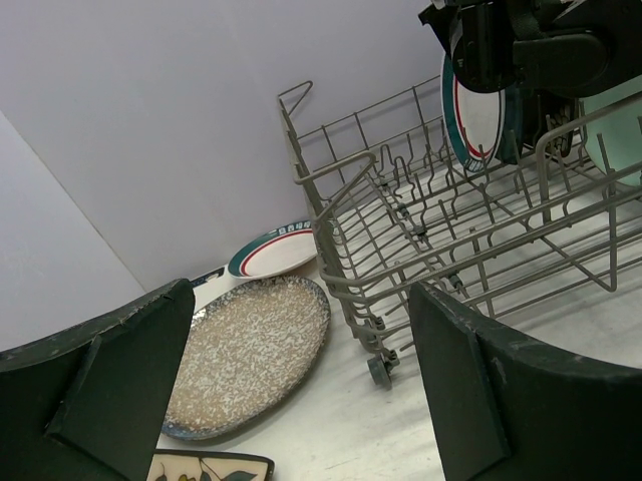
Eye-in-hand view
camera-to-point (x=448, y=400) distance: 10 cm
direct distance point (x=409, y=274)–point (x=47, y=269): 51 cm
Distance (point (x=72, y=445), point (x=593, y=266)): 48 cm
